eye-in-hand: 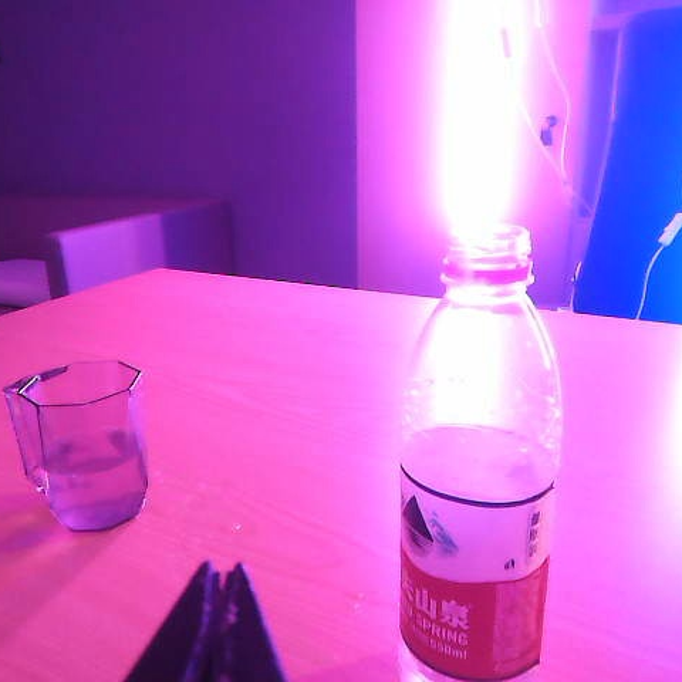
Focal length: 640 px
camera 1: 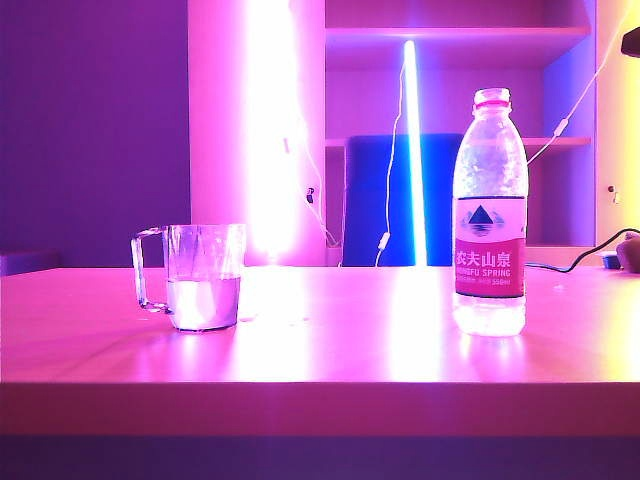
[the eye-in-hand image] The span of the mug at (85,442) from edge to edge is 84 millimetres.
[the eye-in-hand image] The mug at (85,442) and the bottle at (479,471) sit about 270 millimetres from each other.
